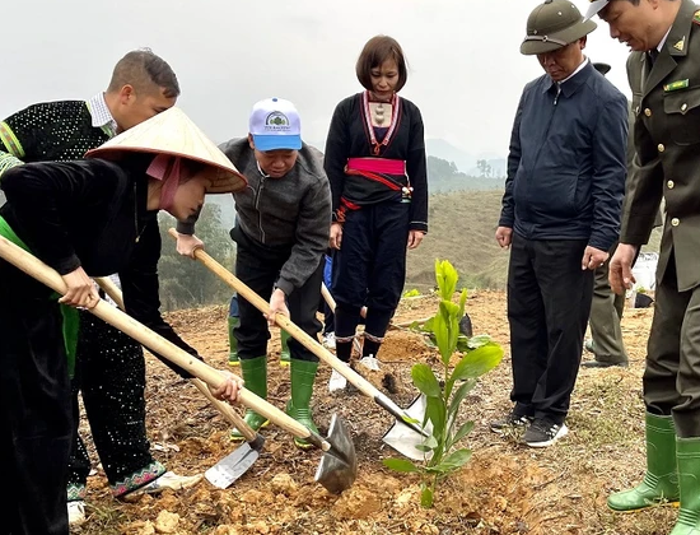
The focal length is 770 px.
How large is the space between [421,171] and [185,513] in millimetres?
2414

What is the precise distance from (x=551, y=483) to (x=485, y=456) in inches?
16.9

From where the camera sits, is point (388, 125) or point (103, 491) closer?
point (103, 491)

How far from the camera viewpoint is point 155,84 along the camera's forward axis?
294 cm

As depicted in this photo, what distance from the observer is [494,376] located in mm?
5255

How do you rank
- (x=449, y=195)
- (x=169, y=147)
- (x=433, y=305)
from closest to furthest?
(x=169, y=147), (x=433, y=305), (x=449, y=195)

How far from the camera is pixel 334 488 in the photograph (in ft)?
10.8

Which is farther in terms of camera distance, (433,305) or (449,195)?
(449,195)

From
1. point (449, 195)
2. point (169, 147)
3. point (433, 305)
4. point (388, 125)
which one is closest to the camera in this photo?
point (169, 147)

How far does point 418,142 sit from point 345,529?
2426mm

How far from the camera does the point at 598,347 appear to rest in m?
5.50

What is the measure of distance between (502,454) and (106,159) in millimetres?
2305

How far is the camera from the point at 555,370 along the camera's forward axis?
12.5 feet

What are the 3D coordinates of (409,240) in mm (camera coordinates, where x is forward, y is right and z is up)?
(4707, 364, 170)

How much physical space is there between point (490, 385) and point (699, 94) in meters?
2.84

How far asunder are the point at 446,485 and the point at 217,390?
1.21m

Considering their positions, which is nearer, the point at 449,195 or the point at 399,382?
the point at 399,382

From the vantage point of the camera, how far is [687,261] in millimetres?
2591

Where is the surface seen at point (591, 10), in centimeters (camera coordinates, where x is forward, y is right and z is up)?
(257, 83, 88)

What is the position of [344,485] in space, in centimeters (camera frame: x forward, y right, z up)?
(331, -2, -92)

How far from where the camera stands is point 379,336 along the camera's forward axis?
494 cm

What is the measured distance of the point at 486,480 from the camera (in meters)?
3.52

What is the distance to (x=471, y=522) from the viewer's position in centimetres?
318
